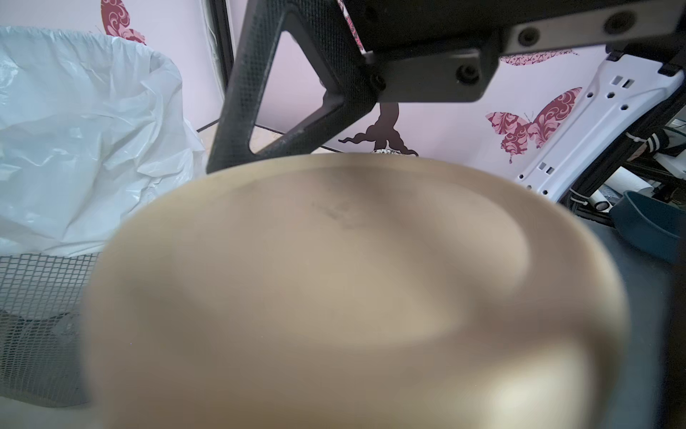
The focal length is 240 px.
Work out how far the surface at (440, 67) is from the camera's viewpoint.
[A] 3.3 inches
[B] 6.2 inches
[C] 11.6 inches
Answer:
A
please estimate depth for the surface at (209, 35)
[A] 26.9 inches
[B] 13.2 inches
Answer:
A
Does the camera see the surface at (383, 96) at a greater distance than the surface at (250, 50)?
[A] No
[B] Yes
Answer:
B
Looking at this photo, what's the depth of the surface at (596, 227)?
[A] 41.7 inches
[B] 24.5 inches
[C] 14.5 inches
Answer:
B
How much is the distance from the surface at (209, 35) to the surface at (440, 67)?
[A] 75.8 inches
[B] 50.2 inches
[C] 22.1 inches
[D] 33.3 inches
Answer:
D
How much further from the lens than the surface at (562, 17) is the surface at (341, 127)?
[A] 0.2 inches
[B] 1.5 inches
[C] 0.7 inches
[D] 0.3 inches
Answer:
B
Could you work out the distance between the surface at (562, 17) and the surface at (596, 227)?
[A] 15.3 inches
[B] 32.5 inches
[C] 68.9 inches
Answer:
B
